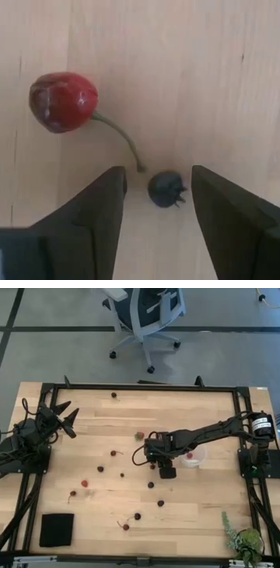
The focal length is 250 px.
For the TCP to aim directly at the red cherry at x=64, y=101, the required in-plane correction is 3.2 centimeters to the left and 3.8 centimeters up.
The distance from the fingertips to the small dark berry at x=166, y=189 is 0.6 centimeters.
